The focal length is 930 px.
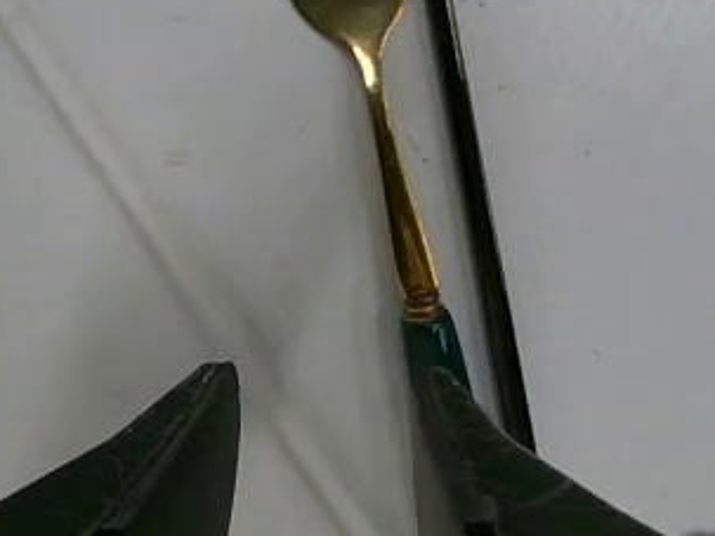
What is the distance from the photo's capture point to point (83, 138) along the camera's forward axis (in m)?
0.166

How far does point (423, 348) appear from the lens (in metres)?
0.182

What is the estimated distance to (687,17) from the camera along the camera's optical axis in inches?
6.78

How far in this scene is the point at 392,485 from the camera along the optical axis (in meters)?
0.201

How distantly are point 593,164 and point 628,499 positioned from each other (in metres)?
0.081

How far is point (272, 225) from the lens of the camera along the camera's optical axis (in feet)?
0.579

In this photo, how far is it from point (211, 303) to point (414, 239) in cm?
4.1

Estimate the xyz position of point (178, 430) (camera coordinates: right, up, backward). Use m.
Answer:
(-0.021, -0.019, -0.109)

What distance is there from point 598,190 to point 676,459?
0.068 m

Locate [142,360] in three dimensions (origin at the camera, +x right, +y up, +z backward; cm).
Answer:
(-4.3, -1.8, -18.3)

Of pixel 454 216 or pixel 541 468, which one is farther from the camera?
pixel 454 216

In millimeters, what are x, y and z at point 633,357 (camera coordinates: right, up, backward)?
(59, -19, -197)

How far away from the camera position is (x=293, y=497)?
199 mm

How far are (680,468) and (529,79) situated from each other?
0.098 metres

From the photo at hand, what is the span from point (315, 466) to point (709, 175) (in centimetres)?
10.0

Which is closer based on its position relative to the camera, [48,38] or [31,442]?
[48,38]

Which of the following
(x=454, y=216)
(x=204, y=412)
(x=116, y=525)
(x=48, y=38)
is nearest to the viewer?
(x=116, y=525)

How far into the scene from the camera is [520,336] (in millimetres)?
191

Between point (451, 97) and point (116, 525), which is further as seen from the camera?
point (451, 97)

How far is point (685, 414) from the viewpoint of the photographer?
0.204 metres

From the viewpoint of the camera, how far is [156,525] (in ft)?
0.303

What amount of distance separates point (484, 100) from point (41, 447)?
11.2 centimetres

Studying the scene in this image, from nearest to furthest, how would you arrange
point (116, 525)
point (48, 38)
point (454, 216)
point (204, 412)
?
point (116, 525) → point (204, 412) → point (48, 38) → point (454, 216)
